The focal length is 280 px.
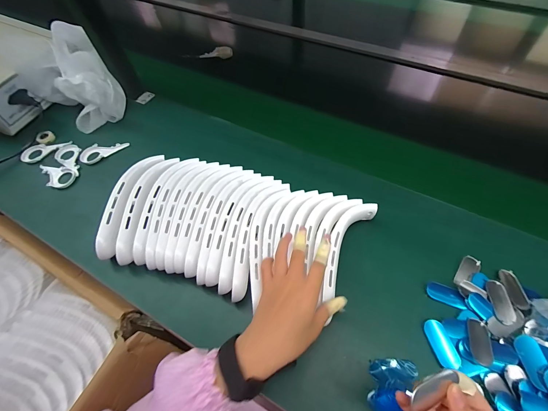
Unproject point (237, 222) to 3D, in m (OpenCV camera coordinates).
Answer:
(-0.055, 0.026, 0.438)

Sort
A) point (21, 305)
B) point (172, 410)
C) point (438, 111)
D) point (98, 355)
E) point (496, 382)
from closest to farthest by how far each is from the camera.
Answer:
point (172, 410) < point (496, 382) < point (98, 355) < point (21, 305) < point (438, 111)

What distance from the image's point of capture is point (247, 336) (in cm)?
30.8

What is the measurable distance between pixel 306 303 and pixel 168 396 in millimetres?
163

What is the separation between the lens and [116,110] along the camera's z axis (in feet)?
2.113

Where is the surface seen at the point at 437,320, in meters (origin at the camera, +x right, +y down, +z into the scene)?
(0.223, 0.155, 0.380)

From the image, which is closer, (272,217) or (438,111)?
(272,217)

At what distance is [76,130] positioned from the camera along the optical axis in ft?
2.041

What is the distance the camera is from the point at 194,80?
0.747 metres

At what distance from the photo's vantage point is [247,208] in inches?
17.70

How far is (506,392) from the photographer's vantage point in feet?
1.103

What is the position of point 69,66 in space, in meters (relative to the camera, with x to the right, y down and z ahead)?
(-0.439, -0.299, 0.607)

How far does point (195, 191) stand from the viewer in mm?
474

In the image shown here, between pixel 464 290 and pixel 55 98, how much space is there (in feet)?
2.977

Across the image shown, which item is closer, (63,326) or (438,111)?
(63,326)

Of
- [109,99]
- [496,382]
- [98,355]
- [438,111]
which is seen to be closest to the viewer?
[496,382]

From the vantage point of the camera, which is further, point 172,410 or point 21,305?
point 21,305

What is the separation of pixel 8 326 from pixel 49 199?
232mm

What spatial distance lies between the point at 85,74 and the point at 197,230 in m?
0.467

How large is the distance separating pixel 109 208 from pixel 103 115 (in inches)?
11.43

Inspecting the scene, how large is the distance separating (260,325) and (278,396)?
15.0 cm

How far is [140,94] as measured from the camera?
0.684m

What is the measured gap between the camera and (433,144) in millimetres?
1739
